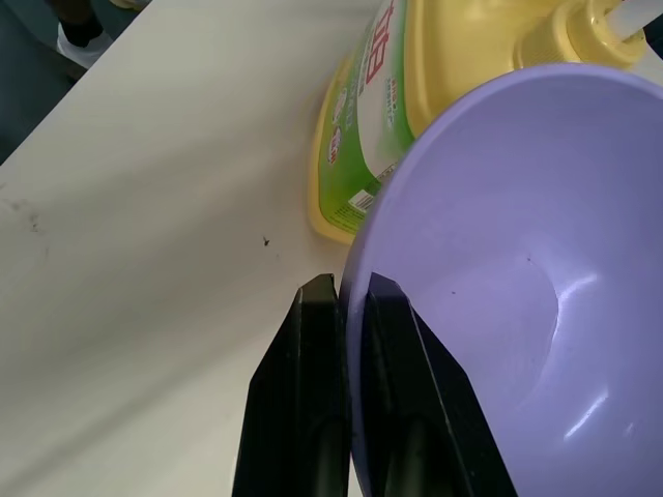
- Which one is more distant from the lens: the surface at (608, 184) or the surface at (103, 410)?
- the surface at (103, 410)
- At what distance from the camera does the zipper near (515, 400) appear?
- No zipper in view, so I can't say.
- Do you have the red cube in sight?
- no
